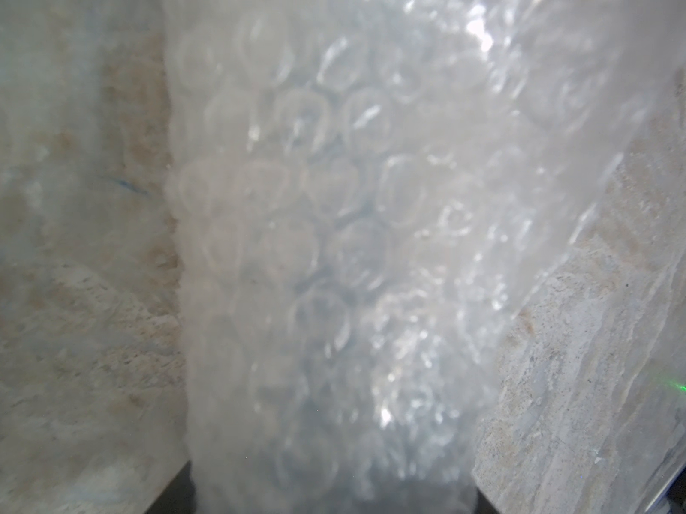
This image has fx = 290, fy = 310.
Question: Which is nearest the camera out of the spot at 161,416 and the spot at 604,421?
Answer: The spot at 161,416 is the nearer one.

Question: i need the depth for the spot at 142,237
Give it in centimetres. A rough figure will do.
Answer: 8 cm.

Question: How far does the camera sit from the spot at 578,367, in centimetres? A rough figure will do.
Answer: About 18 cm.

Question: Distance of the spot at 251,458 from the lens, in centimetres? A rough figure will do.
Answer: Approximately 8 cm.

